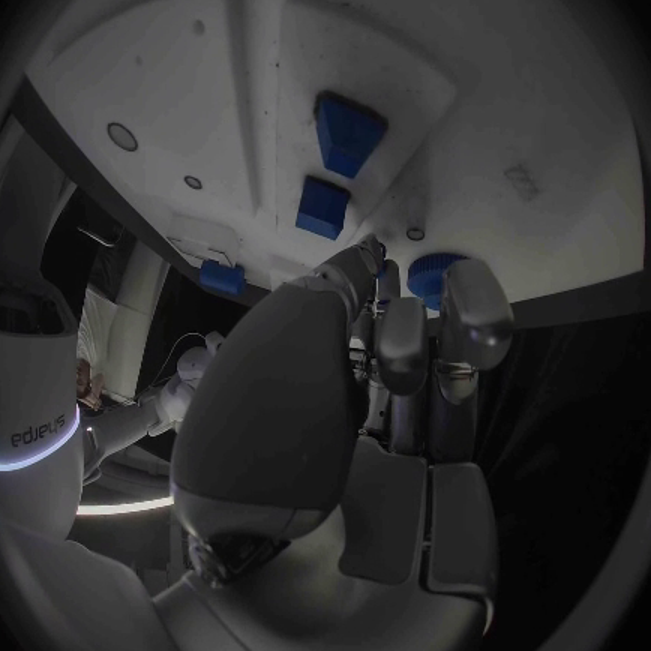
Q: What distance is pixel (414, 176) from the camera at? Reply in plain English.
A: Pixel (414, 176) lies at roughly 77 millimeters from the camera.
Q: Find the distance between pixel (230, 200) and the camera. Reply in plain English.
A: Judging by eye, pixel (230, 200) is 110 millimeters from the camera.
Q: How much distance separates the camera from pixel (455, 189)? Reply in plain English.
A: The estimated depth of pixel (455, 189) from the camera is 74 millimeters.
